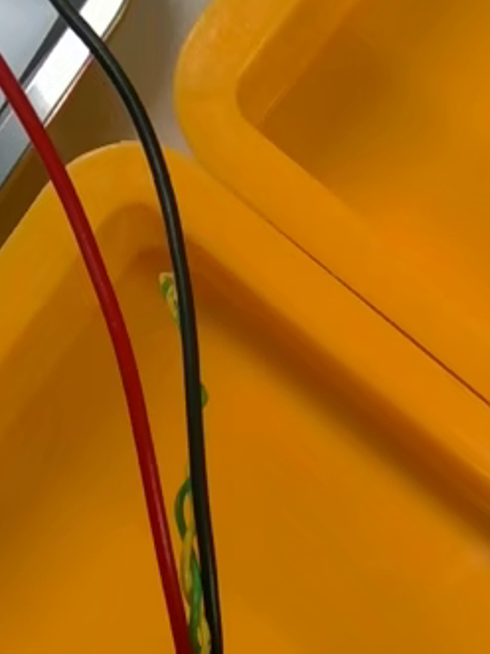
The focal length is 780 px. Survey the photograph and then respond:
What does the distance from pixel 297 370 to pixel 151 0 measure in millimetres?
128

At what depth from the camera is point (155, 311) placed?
263 mm

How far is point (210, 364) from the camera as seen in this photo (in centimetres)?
26.4

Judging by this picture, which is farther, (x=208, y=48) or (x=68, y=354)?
(x=68, y=354)

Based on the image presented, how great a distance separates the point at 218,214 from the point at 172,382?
0.270 ft

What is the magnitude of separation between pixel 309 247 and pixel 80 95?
109mm

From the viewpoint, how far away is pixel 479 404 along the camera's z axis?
0.663 feet

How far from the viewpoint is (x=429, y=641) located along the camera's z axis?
0.268m

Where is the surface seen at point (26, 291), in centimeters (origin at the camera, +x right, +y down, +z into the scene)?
(-5.4, -0.9, 19.5)

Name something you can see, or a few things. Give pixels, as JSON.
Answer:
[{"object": "cable", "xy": [198, 453]}]

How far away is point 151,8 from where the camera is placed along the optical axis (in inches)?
10.40

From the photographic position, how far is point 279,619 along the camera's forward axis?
26.6cm

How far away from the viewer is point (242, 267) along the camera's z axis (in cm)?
19.9

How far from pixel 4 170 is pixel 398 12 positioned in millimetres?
134

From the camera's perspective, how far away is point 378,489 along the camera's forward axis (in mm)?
267

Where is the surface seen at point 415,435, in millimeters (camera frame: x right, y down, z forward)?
(46, 30, 211)

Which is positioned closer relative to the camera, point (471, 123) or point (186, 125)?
point (186, 125)
